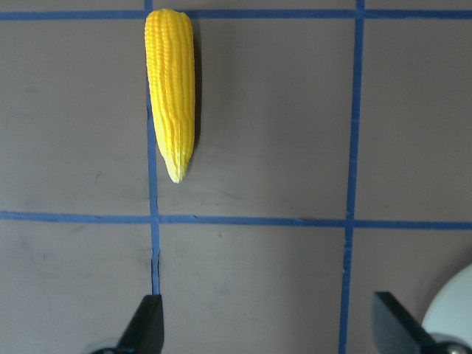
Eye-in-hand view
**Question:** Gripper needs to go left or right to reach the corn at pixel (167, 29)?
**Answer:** Confirmed: left.

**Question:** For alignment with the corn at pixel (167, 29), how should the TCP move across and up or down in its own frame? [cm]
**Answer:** The gripper should go 8.4 cm to the left and 18.9 cm up.

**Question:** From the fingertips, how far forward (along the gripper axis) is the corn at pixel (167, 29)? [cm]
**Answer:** Close to 20.9 cm.

